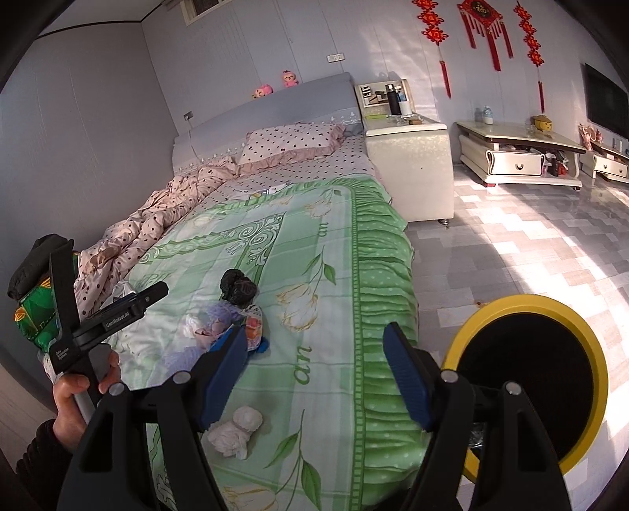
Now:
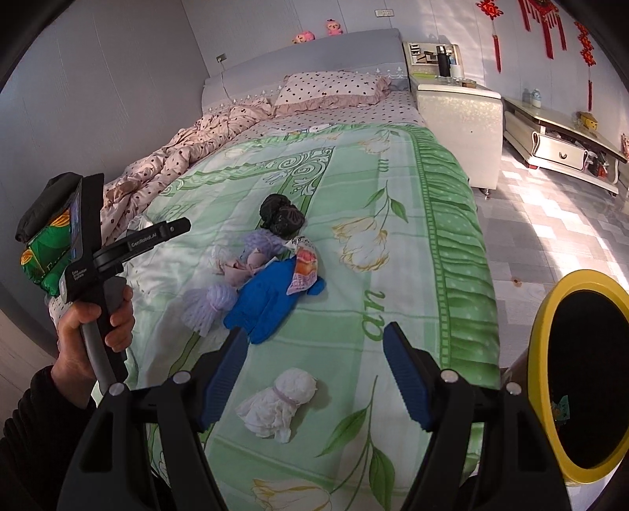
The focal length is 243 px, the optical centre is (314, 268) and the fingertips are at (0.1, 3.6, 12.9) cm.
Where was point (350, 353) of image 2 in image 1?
[285, 394]
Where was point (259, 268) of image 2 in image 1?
[221, 334]
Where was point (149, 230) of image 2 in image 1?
[123, 309]
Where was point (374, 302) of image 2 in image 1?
[303, 356]
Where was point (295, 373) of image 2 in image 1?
[244, 409]
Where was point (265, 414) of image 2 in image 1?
[228, 439]
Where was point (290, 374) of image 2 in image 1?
[241, 410]
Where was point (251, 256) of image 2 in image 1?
[214, 324]
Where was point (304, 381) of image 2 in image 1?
[250, 414]
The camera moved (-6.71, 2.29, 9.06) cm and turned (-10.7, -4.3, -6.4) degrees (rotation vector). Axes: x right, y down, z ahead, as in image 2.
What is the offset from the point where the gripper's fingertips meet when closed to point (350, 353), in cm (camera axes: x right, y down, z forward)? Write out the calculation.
In image 1: (285, 394)
Lens distortion: too large to triangulate
Depth by eye: about 22.8 cm
Right of the camera: about 3.6 cm
Down from the camera: about 8.5 cm
From the fingertips = (right, down, depth) - fingertips = (3.6, 8.5, 22.8) - (0.1, 3.6, 12.9) = (3.5, 4.9, 9.9) cm
Between the fingers? no
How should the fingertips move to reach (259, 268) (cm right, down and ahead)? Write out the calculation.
In image 1: (221, 334)
Lens distortion: too large to triangulate
Depth by eye: about 34.0 cm
Right of the camera = (x - centre x) * depth / focal length = (259 - 314) * 34.0 / 243 = -7.7 cm
Down from the camera = (y - centre y) * depth / focal length = (268 - 268) * 34.0 / 243 = 0.0 cm
From the fingertips = (right, down, depth) - fingertips = (-7.7, 0.0, 34.0) - (0.1, 3.6, 12.9) = (-7.8, -3.6, 21.1) cm
Between the fingers? no
